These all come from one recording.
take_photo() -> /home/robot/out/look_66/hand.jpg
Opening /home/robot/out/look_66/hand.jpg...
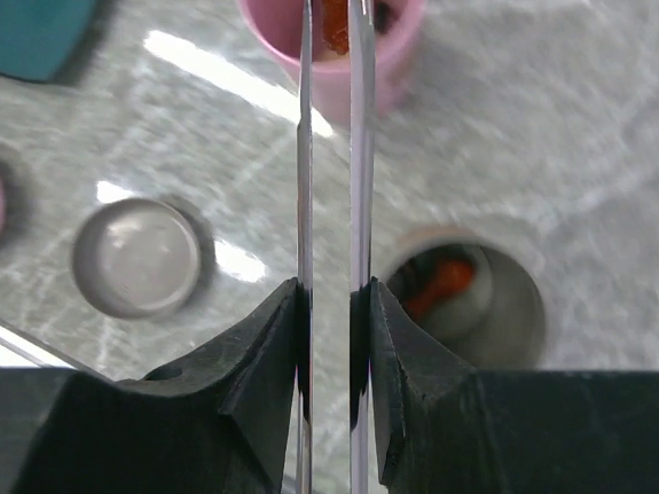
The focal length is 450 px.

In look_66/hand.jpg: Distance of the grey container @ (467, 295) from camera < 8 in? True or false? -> false
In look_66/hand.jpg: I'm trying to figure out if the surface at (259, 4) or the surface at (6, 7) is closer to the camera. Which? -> Between the surface at (6, 7) and the surface at (259, 4), the nearer to the camera turns out to be the surface at (259, 4).
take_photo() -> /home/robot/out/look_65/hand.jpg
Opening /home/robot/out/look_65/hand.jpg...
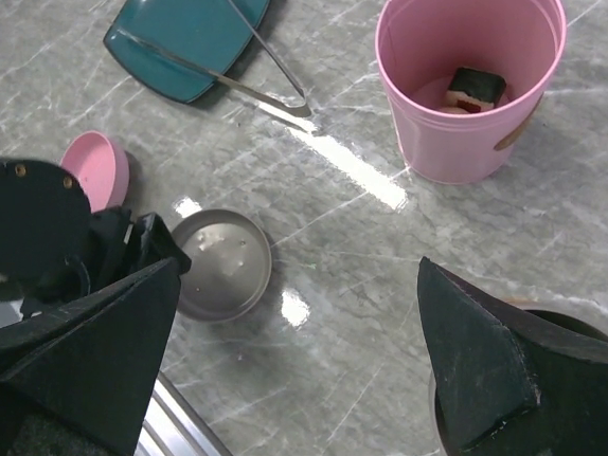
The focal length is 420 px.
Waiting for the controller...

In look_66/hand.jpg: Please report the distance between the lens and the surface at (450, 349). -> Looking through the camera, the surface at (450, 349) is about 15.4 in away.
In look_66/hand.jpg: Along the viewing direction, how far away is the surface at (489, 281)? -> The depth of the surface at (489, 281) is 15.6 in.
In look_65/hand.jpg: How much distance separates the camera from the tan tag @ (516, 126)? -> The camera is separated from the tan tag @ (516, 126) by 10.5 in.
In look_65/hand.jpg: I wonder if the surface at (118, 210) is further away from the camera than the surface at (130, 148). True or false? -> false
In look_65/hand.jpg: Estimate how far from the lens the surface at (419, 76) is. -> The distance between the camera and the surface at (419, 76) comes out to 14.2 in.
